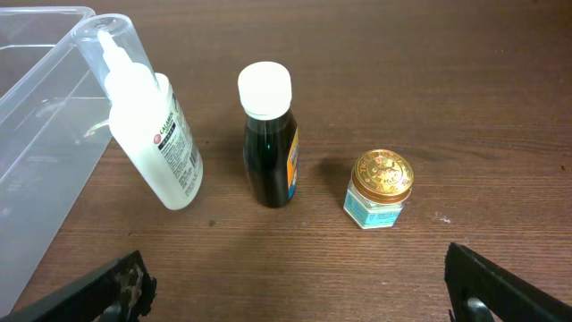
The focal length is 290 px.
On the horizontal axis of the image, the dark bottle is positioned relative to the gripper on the left.
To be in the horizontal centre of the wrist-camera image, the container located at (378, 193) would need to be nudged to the left.
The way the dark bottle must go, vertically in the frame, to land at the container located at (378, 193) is down.
